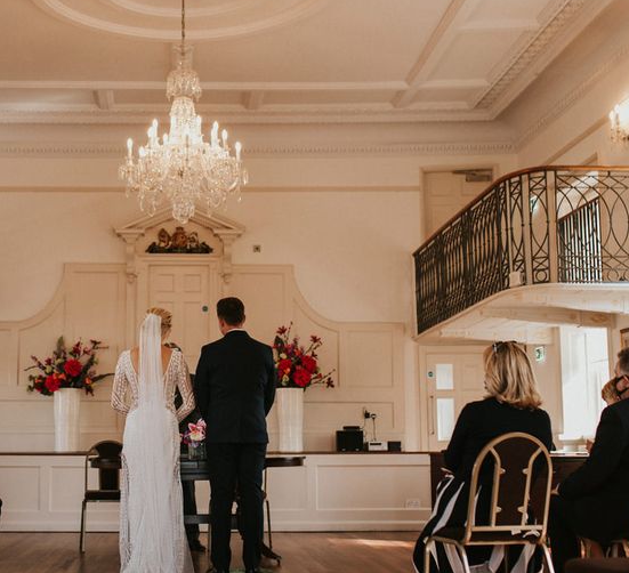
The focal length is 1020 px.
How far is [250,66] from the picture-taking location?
11.2 m

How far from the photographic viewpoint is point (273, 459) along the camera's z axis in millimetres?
7651

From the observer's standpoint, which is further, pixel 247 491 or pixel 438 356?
pixel 438 356

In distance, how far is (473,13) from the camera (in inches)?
384

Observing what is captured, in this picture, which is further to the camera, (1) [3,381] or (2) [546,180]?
(1) [3,381]

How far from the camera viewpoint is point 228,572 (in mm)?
6632

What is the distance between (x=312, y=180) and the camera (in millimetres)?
12908

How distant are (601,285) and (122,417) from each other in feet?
19.9

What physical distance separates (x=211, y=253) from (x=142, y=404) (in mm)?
6154

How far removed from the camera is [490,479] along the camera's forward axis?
4.92 m

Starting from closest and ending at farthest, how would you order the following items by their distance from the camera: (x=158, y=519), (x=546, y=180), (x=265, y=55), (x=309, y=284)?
1. (x=158, y=519)
2. (x=546, y=180)
3. (x=265, y=55)
4. (x=309, y=284)

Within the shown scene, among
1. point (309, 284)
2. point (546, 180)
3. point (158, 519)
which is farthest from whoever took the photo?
point (309, 284)

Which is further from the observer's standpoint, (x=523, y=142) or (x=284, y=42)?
(x=523, y=142)

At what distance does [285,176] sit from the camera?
508 inches

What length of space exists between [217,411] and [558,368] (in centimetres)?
600

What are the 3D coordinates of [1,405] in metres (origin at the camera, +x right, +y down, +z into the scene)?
(-3.74, 1.43, 12.23)

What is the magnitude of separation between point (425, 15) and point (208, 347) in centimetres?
461

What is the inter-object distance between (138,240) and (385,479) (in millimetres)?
4286

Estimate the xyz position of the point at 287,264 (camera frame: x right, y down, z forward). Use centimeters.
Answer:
(-34, -28, 1274)

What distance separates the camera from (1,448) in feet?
39.7

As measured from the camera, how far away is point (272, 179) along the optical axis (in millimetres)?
12883

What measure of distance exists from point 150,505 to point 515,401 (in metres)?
2.61

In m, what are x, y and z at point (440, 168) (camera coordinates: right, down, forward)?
(1.60, -1.51, 13.01)
